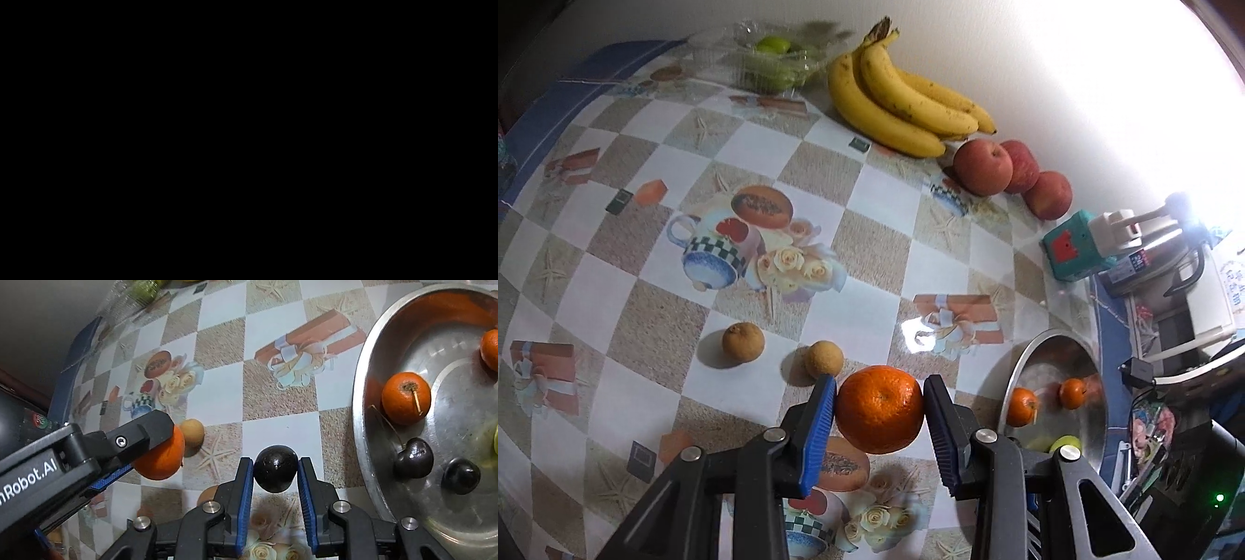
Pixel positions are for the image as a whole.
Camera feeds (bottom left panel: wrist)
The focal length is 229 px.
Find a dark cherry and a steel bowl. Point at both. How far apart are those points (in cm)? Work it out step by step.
Dark cherry: pixel (275, 473), depth ≈ 11.6 cm
Steel bowl: pixel (363, 388), depth ≈ 13.9 cm
Difference across the image ≈ 7.4 cm
Depth difference = 13.9 − 11.6 = 2.3 cm
Distance = √(difference across the image² + depth difference²) = √(7.4² + 2.3²) = 7.7 cm
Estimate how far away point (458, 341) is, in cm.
14.9
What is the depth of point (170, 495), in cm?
20.1
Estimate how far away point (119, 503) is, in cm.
22.2
